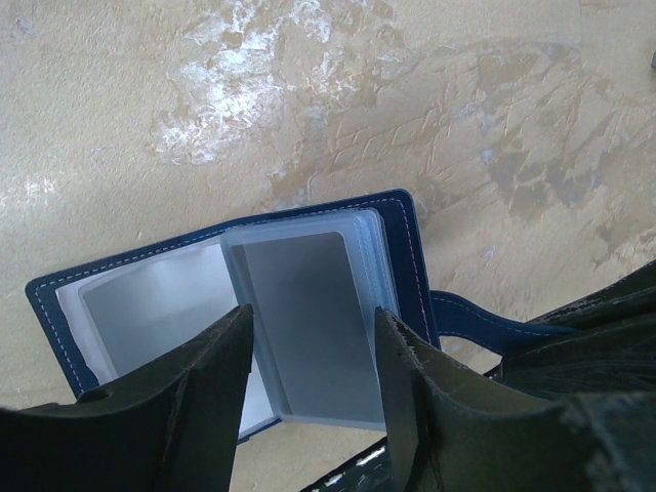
Query: Which one is closer to the lens, the spot at (480, 287) or the spot at (42, 264), in this image?
Result: The spot at (42, 264).
Query: camera to the spot at (34, 77) distance pls
Roughly is fine.
Result: Approx. 6 inches.
Query: Work out how far the spot at (114, 81) is from the camera's viewpoint. Roughly is fine.
Result: Approx. 6 inches.
Query: Depth reading at the spot at (629, 97)? Roughly is fine.
Result: Approx. 10 inches.
Query: What depth would a depth sensor at the camera report for the spot at (41, 116)? Roughly is fine.
Result: Approx. 6 inches.
